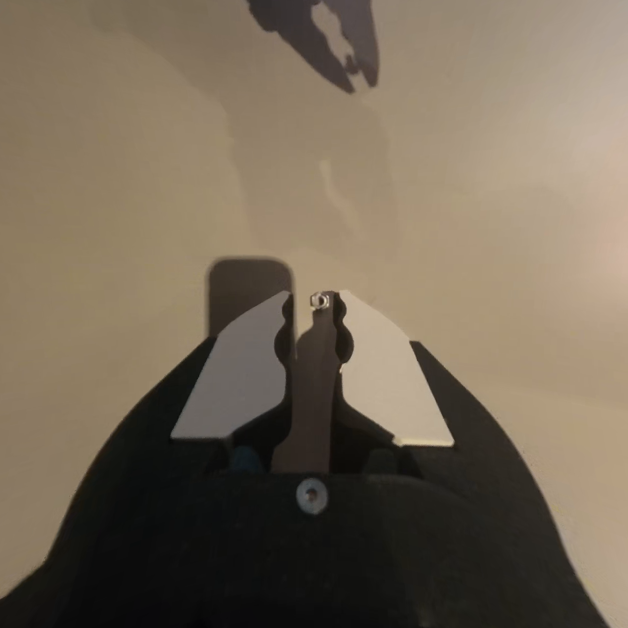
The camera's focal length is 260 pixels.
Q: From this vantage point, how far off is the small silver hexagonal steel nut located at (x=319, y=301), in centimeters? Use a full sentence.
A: The camera sees the small silver hexagonal steel nut located at (x=319, y=301) at a depth of 16 centimeters.
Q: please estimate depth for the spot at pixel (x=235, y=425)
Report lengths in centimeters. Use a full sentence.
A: The estimated depth of the spot at pixel (x=235, y=425) from the camera is 6 centimeters.
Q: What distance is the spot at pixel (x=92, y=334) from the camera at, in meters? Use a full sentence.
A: The z-distance from the camera to the spot at pixel (x=92, y=334) is 0.14 meters.
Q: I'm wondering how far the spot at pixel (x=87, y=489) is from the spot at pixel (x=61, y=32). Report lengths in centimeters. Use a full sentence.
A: In the real scene, the spot at pixel (x=61, y=32) and the spot at pixel (x=87, y=489) are separated by 27 centimeters, point to point.
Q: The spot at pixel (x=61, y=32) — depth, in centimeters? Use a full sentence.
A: The camera is separated from the spot at pixel (x=61, y=32) by 17 centimeters.
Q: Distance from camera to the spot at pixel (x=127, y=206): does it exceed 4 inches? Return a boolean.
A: True
